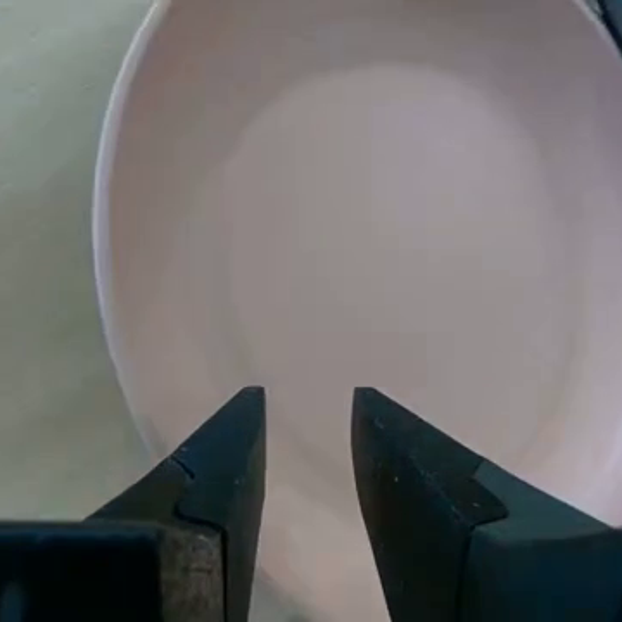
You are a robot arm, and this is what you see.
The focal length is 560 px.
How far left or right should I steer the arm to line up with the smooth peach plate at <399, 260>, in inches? Right: 1.4 in
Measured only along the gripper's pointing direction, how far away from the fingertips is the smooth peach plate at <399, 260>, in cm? 8.9 cm
